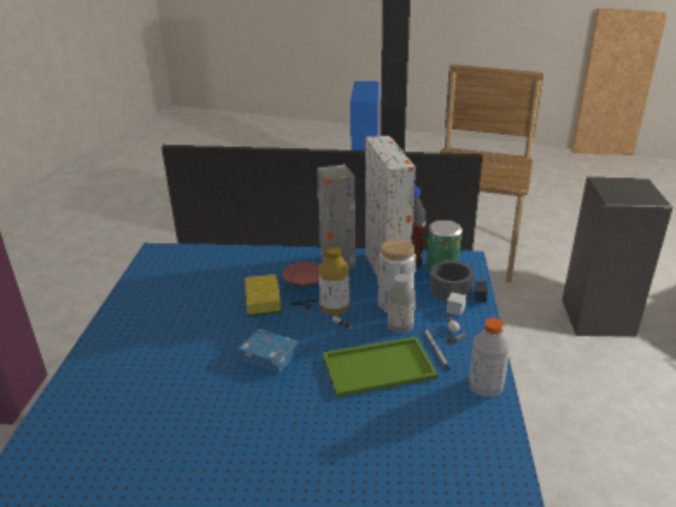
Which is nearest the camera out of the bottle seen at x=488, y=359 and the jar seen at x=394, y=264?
bottle

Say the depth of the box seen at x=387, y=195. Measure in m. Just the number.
1.29

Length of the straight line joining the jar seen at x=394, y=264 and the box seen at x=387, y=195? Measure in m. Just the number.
0.14

